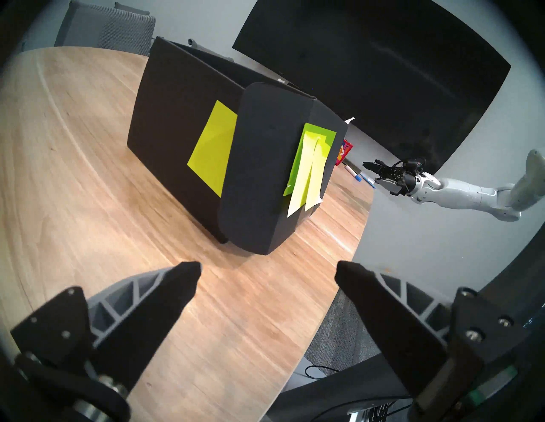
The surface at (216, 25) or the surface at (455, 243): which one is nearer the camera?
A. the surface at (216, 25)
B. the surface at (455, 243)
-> B
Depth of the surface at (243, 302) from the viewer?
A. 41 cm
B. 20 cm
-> B
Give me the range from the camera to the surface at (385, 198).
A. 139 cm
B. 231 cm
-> A
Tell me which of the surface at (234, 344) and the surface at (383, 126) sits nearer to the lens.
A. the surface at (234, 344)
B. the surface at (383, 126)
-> A
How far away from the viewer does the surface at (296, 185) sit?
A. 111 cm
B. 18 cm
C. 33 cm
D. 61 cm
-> B
